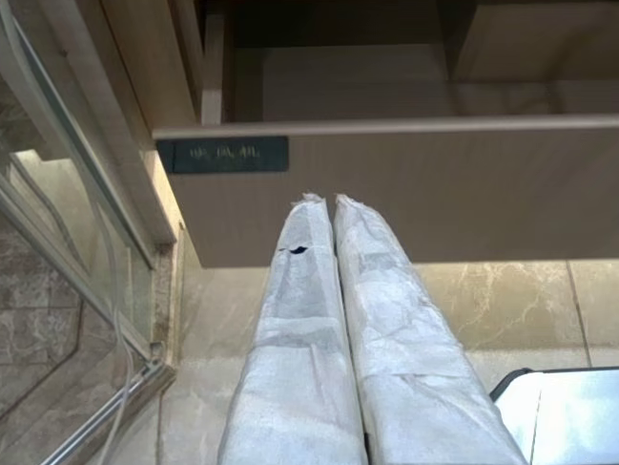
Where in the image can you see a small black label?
(223, 155)

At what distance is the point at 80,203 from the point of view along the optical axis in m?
0.523

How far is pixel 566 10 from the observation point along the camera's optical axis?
1.958 ft

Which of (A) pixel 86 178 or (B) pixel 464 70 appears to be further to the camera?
(B) pixel 464 70

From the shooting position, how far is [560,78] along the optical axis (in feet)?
2.243

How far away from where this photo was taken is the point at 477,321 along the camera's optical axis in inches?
31.37

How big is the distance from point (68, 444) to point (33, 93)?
1.513 feet

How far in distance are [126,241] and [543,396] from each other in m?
0.455

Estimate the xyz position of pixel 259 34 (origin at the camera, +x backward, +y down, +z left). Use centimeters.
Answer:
(-68.8, -22.1, 6.0)

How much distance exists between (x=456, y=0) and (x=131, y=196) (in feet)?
1.308

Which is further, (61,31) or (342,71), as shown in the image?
(342,71)

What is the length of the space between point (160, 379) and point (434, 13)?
533mm

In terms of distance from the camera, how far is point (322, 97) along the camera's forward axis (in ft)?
2.179

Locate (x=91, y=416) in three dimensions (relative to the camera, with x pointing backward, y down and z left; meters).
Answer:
(-0.705, 0.220, 0.264)

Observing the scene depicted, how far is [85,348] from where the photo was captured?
0.746 meters

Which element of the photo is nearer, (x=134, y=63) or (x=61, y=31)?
(x=61, y=31)

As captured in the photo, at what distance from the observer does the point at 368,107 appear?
66.1cm

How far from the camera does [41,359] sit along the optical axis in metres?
0.733
